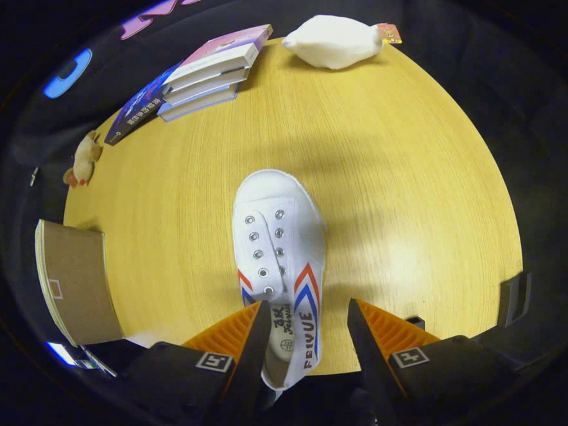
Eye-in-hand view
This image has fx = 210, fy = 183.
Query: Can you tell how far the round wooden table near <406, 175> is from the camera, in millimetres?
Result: Around 206 millimetres.
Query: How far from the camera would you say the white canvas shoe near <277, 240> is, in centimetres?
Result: Around 18.5 centimetres.
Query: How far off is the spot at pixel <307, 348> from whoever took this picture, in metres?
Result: Around 0.144 metres.
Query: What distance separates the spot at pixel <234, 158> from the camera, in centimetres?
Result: Around 26.9 centimetres.
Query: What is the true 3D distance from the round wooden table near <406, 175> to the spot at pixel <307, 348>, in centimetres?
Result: Around 22.9 centimetres.
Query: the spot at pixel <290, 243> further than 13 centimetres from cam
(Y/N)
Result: Y.
